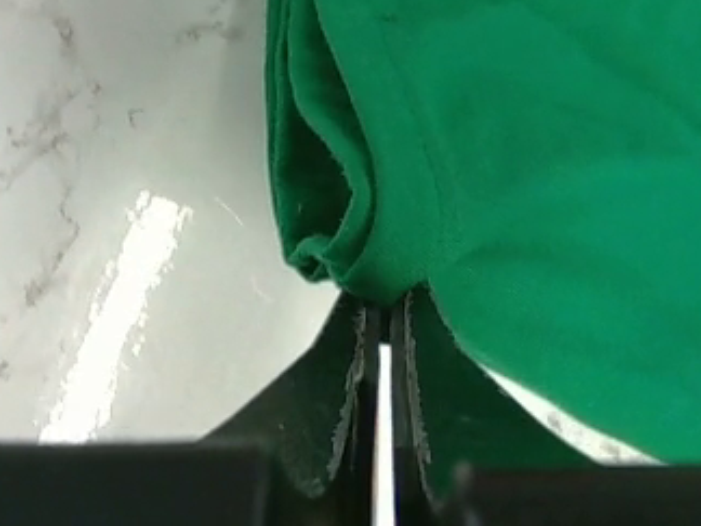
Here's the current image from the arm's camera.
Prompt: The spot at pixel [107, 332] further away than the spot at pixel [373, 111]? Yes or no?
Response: Yes

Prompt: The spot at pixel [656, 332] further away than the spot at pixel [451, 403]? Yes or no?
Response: Yes

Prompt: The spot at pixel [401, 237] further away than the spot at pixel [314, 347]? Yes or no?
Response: Yes

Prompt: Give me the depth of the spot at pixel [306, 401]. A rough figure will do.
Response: Close to 9 cm.

